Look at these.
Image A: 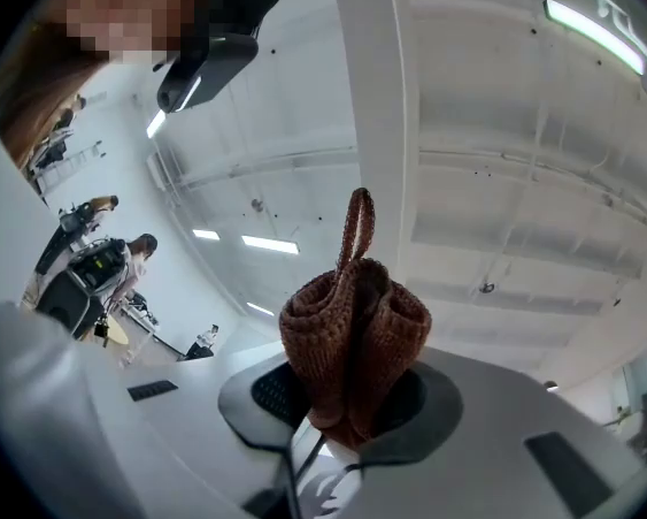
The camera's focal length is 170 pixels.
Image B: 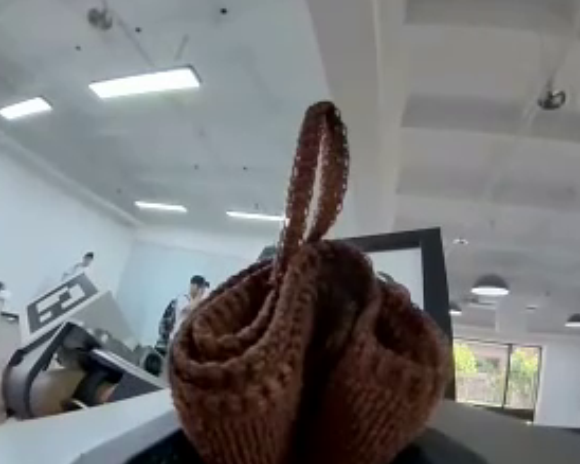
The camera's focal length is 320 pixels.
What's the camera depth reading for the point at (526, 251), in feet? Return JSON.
{"answer_ft": 18.0}
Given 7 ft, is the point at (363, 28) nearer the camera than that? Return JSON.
{"answer": true}
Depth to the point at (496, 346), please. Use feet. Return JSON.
{"answer_ft": 22.4}
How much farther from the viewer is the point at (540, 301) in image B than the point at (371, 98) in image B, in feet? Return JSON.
{"answer_ft": 17.7}
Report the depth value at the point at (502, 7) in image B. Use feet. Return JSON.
{"answer_ft": 6.5}
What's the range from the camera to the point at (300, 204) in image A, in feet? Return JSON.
{"answer_ft": 10.6}
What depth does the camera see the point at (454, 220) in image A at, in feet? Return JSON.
{"answer_ft": 6.6}
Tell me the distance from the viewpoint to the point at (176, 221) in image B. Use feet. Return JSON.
{"answer_ft": 25.5}
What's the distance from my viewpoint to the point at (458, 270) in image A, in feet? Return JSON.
{"answer_ft": 8.3}
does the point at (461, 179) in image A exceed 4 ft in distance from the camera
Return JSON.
{"answer": true}
